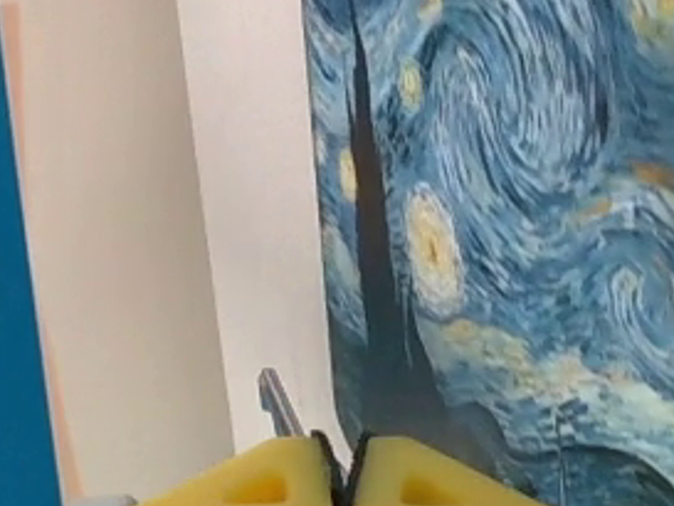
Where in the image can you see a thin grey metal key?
[282,406]

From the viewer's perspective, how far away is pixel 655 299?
0.112m

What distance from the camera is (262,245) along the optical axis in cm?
58.0

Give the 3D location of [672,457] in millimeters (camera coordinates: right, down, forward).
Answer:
(39, 23, 115)

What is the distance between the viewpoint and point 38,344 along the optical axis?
771 mm

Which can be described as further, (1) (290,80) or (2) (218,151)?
(2) (218,151)

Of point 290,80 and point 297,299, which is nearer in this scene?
point 290,80

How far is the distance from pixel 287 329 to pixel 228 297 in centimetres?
14.4

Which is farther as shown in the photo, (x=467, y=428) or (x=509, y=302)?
(x=467, y=428)

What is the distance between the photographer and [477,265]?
0.500 feet

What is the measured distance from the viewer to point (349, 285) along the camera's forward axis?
0.212 meters

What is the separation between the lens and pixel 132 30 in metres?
0.779

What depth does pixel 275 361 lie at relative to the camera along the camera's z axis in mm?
596

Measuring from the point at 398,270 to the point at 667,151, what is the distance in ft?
0.275

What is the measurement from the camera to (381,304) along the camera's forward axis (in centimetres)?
19.6

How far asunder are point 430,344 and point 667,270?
0.070 meters

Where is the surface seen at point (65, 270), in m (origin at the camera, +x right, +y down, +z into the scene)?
(-0.215, 0.012, 0.774)

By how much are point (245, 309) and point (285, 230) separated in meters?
0.130
